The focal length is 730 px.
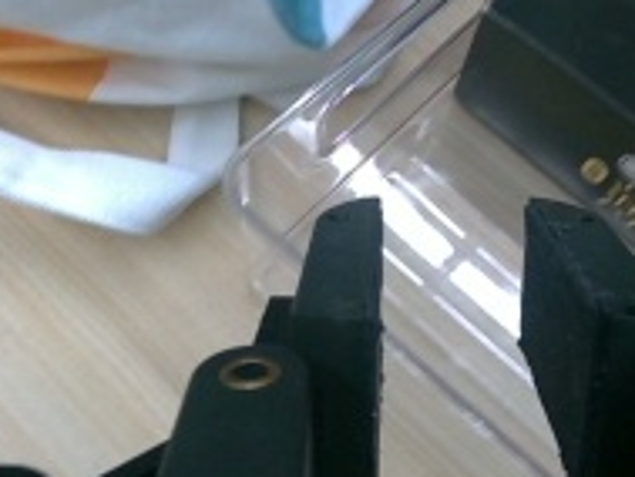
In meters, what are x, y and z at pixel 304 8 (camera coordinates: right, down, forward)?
(-0.003, -0.062, 0.197)

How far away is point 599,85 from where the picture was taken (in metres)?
0.201

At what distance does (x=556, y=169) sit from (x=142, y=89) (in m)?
0.140

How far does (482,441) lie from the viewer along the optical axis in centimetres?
22.4

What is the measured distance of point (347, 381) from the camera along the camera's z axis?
0.076 meters

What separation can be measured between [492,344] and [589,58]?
0.095m

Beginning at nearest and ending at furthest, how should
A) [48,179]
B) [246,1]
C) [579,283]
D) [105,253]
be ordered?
[579,283] → [246,1] → [48,179] → [105,253]

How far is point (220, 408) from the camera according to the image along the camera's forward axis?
68 mm

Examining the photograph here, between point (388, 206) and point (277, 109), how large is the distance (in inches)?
2.07

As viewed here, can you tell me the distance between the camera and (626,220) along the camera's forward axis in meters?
0.236

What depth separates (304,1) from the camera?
0.643 feet

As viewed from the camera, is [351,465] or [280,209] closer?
[351,465]

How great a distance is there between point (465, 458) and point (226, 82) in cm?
13.8

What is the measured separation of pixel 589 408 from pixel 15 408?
0.193 metres

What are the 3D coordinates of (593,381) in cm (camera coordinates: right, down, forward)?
(2.9, 1.5, 7.4)

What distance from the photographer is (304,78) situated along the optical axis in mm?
235

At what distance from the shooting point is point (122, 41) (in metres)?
0.209

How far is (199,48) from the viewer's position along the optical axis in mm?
210

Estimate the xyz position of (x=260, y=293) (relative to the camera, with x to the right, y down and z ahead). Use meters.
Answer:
(-0.018, 0.018, 0.239)

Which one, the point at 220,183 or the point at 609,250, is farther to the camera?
the point at 220,183

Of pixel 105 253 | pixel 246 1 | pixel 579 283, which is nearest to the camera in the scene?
pixel 579 283

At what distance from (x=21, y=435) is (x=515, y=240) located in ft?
0.546

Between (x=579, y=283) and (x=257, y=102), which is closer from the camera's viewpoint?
(x=579, y=283)
